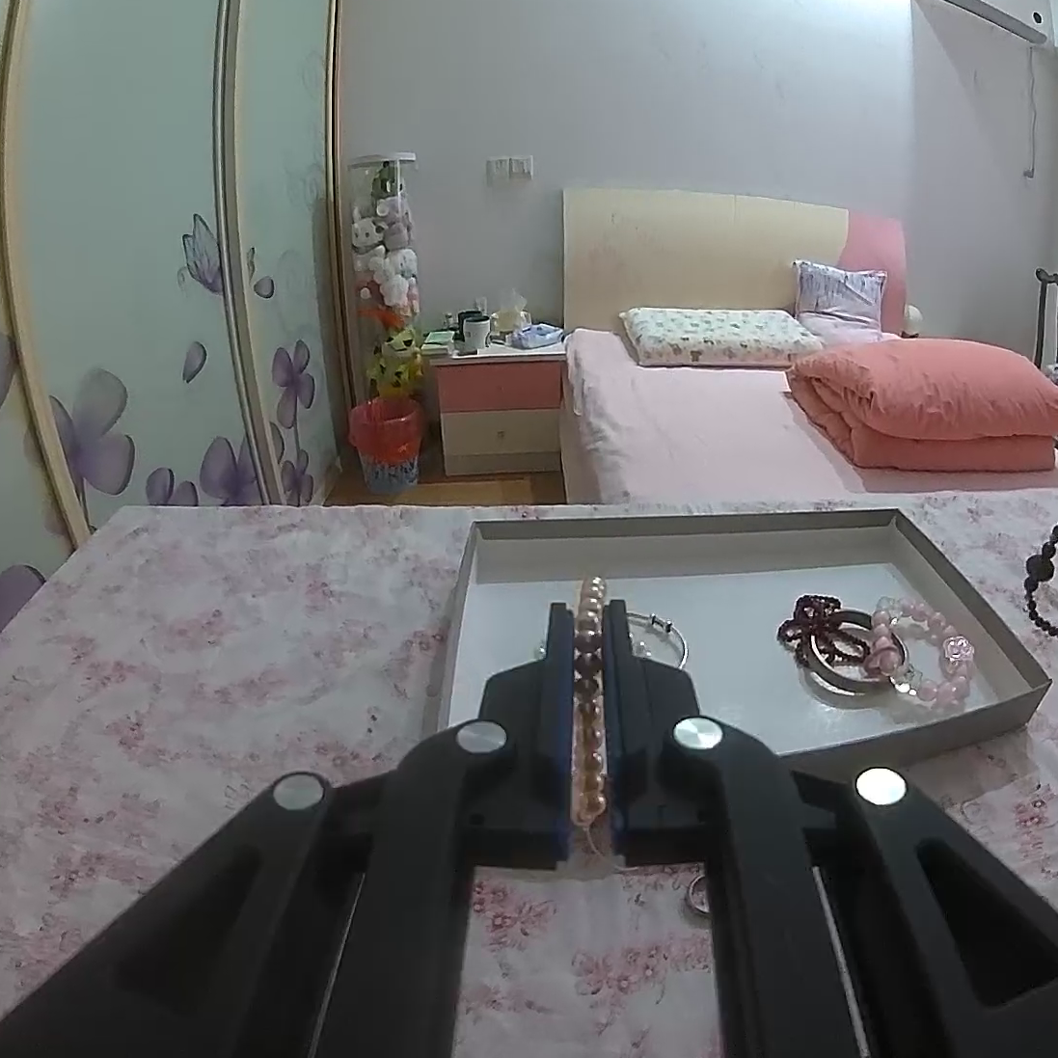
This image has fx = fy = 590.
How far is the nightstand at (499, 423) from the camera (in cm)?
214.6
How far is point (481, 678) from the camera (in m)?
0.31
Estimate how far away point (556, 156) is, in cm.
202.2
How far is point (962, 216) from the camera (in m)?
2.21
